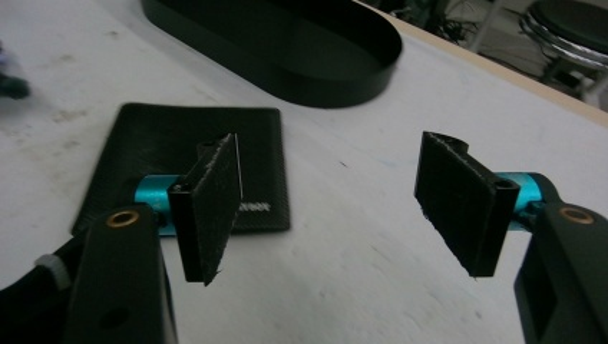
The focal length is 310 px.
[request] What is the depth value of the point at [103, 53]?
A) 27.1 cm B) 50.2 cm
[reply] A
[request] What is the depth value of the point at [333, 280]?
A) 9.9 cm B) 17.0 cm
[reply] B
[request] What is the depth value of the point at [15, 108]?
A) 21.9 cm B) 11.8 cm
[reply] A
